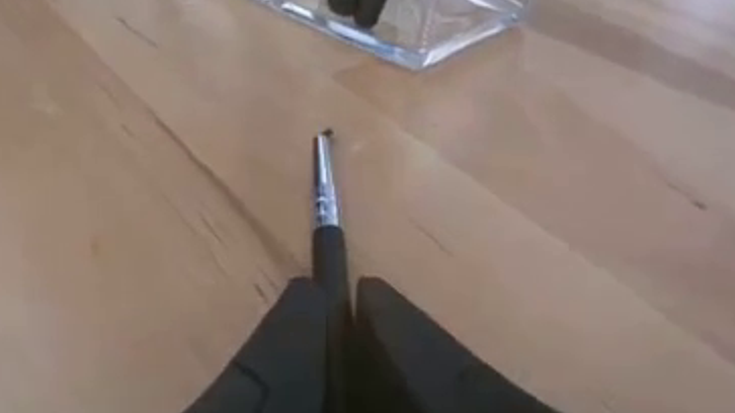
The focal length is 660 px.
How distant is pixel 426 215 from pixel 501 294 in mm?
22

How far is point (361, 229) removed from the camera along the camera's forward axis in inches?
4.93

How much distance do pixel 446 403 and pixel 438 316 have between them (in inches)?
1.69

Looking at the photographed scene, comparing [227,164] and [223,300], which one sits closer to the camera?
[223,300]

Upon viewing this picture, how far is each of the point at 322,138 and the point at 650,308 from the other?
0.071m

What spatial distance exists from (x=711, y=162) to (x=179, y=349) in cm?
12.1

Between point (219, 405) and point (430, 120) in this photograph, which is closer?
point (219, 405)

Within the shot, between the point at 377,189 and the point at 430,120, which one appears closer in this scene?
the point at 377,189

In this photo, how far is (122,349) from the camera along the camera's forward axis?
9.8 cm

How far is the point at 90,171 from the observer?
0.129 m

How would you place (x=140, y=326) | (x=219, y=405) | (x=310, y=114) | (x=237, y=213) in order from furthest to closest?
(x=310, y=114), (x=237, y=213), (x=140, y=326), (x=219, y=405)

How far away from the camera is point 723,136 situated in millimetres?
163

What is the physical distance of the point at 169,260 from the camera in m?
0.114

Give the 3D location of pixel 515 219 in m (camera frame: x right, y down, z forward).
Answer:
(0.028, 0.003, 0.133)

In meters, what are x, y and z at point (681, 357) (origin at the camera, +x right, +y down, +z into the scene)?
(0.048, 0.024, 0.111)

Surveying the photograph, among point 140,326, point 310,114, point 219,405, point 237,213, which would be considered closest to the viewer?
point 219,405

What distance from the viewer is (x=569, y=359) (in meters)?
0.108

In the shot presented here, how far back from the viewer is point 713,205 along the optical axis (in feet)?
0.468

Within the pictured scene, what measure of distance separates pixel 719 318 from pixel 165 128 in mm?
113

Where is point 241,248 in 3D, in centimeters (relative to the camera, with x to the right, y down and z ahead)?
(-2.3, 0.8, 11.9)

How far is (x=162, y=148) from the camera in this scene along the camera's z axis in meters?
0.138

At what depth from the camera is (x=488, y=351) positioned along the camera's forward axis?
0.107 meters
